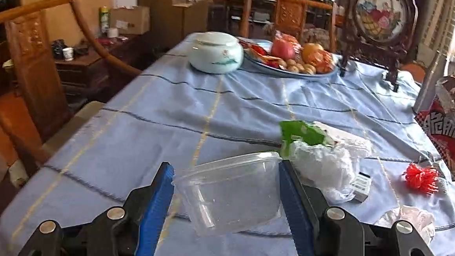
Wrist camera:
How many cm is the white jar from the camera along each axis? The axes are x right, y down, z forward; give signed x, y, z.
Answer: (-2.2, -12.7, 56.0)
